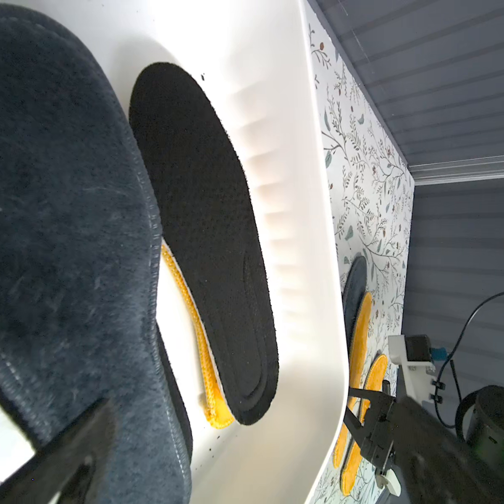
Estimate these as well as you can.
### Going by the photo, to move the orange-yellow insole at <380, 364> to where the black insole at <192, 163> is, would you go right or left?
Left

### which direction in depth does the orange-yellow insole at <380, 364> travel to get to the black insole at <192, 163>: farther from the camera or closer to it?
Closer

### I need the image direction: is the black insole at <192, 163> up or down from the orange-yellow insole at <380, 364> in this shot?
Up

